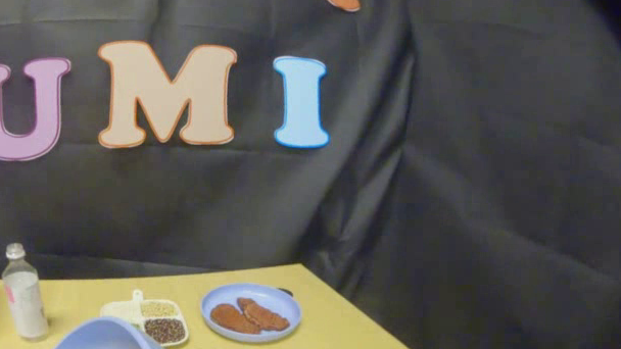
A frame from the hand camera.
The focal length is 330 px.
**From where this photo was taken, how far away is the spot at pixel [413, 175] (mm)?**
approx. 1065 mm

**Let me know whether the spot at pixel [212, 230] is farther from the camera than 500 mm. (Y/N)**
Y

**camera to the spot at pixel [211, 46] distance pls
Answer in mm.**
approx. 805 mm

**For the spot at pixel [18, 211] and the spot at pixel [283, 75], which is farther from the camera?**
the spot at pixel [283, 75]

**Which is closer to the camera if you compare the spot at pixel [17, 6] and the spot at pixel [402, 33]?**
the spot at pixel [17, 6]

